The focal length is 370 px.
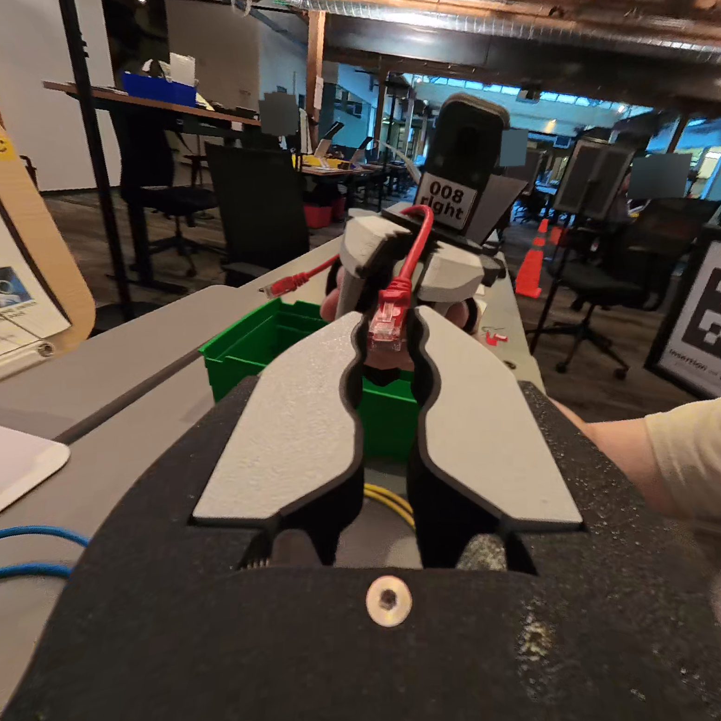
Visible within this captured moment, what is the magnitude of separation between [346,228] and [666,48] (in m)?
6.508

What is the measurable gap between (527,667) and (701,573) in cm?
52.1

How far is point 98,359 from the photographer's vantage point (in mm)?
599

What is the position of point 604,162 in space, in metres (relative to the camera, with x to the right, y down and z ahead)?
(1.082, -0.884, 1.509)

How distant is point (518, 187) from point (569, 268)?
1889 mm

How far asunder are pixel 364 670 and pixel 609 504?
4.8cm

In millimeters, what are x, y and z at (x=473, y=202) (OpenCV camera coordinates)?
(79, -110, 246)

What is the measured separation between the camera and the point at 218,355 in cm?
49.1

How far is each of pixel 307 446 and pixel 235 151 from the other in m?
1.611

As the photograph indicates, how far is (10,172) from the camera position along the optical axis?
35.2 centimetres

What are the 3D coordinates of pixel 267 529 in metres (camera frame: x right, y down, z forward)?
(-0.015, 0.028, 0.065)

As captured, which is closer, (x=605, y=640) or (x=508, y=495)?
(x=605, y=640)

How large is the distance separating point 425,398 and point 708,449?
1.241ft

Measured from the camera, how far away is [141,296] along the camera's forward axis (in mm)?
2476

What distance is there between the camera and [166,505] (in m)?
0.069

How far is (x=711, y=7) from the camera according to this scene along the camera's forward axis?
3.768 meters

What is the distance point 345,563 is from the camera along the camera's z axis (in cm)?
35.7

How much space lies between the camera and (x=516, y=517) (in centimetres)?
6.3

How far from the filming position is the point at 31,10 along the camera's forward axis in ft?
12.686
